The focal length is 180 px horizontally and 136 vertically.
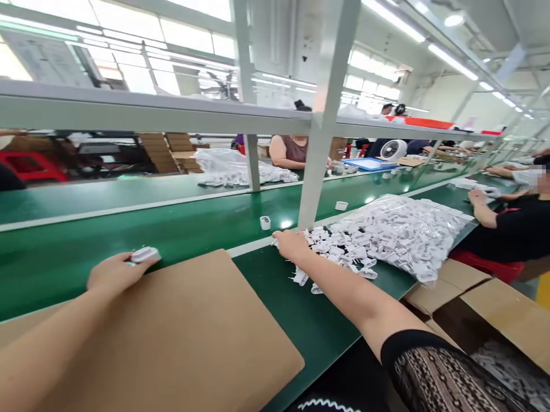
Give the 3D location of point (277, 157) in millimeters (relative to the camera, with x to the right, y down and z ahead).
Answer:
(26, -457, 1312)

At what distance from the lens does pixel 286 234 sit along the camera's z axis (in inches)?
19.98

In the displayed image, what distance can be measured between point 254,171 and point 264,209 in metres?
0.282

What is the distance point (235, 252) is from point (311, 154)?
408 millimetres

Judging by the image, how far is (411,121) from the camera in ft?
2.062

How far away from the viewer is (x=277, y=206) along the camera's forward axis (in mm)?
1055

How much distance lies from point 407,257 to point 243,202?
2.965 feet

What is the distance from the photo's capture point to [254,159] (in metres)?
0.820

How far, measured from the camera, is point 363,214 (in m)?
0.603

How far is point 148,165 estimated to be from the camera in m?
3.097

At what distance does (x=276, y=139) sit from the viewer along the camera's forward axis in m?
1.296

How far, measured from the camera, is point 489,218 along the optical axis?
611 mm

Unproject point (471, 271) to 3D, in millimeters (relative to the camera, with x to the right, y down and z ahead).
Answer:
(754, 338, 541)

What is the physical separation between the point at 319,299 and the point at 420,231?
0.387 metres

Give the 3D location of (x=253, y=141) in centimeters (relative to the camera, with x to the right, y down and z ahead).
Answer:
(-8.4, -35.2, 78.7)

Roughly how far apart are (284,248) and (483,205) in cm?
102.9

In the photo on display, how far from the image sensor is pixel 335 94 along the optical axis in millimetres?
335
